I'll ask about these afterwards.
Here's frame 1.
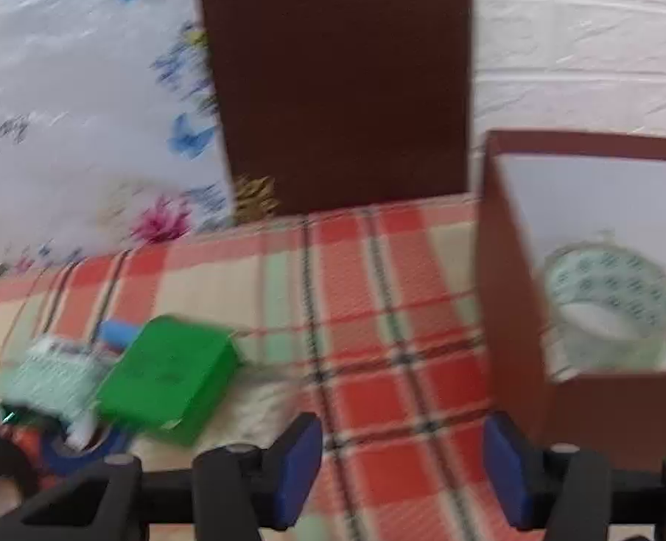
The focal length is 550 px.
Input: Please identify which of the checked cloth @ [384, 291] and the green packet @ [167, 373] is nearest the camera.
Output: the green packet
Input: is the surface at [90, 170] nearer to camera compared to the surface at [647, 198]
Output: No
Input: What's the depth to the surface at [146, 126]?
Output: Roughly 0.419m.
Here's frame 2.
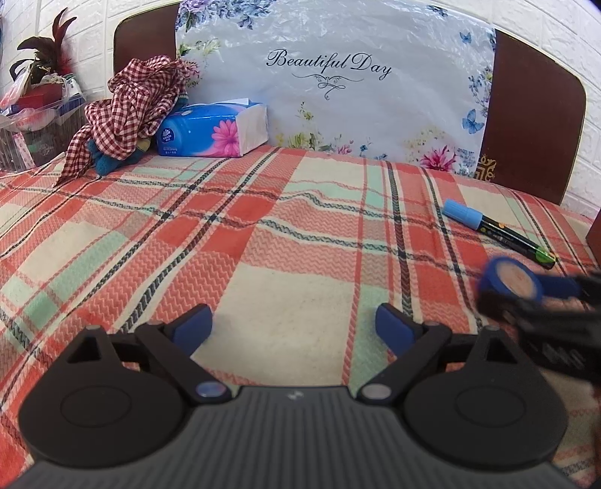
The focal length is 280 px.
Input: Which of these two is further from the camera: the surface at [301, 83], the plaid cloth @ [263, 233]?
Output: The farther one is the surface at [301, 83].
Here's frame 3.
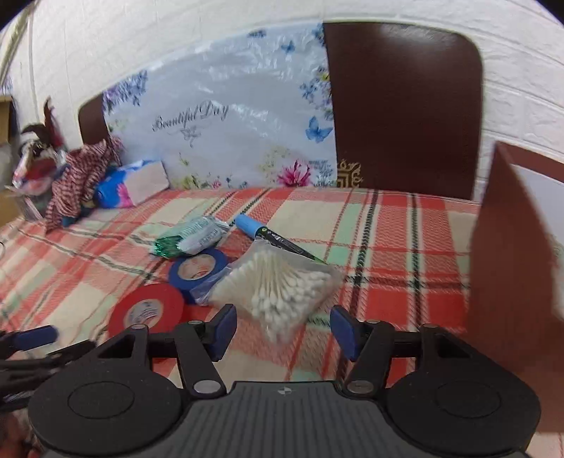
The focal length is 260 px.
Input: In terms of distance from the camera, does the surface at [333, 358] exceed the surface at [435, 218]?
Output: No
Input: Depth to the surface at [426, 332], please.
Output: That's 0.082m.
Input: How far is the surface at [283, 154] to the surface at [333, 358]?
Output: It comes to 0.307m.
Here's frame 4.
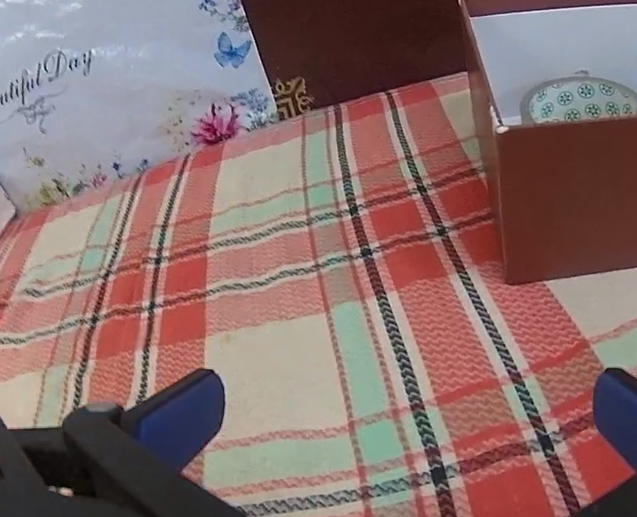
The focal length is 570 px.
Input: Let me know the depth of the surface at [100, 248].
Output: I'd estimate 0.470m.
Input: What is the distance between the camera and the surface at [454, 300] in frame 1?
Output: Looks like 0.359m.
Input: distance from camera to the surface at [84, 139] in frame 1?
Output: 0.415m, roughly.
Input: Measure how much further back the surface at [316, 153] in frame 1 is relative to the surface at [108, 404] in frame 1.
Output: Approximately 0.195m.
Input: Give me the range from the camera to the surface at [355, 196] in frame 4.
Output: Estimated at 0.425m.
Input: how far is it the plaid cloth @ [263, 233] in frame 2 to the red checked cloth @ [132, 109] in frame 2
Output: Roughly 0.252m.
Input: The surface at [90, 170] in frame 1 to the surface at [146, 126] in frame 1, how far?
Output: It comes to 0.064m.
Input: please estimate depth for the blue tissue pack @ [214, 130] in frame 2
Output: Roughly 0.324m.
